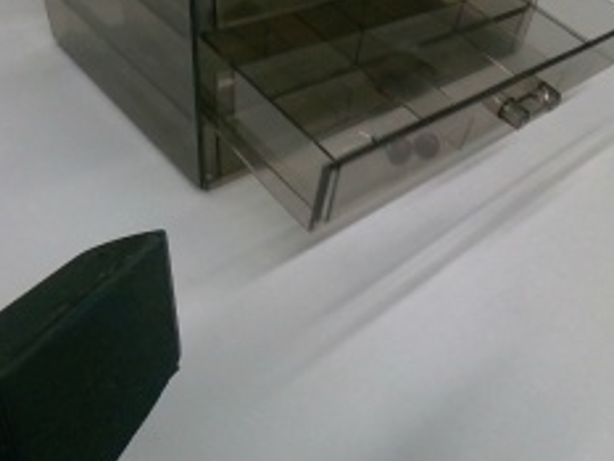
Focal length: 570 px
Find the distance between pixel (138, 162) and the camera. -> 257 mm
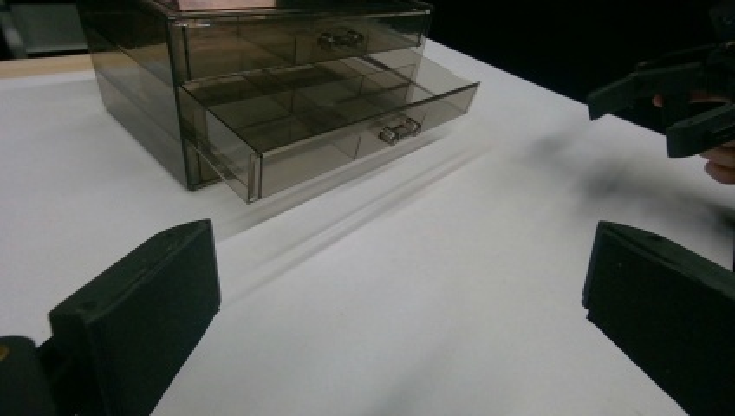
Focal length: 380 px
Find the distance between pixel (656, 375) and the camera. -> 71 mm
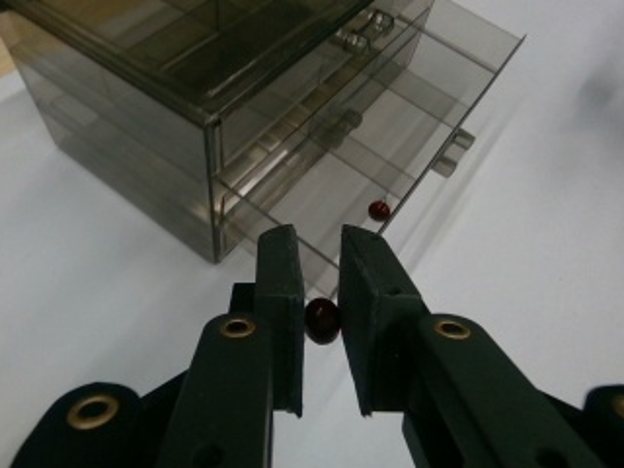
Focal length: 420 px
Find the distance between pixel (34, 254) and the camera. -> 215 mm
